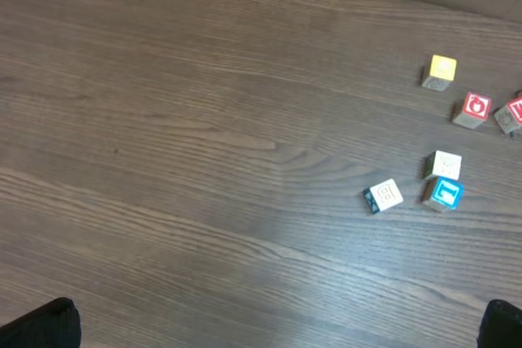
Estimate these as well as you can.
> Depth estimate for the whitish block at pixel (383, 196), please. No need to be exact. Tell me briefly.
Looks like 17 inches.
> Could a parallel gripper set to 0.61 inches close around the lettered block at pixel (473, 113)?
no
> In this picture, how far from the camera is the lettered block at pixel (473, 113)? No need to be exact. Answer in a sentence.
The lettered block at pixel (473, 113) sits about 18 inches away.
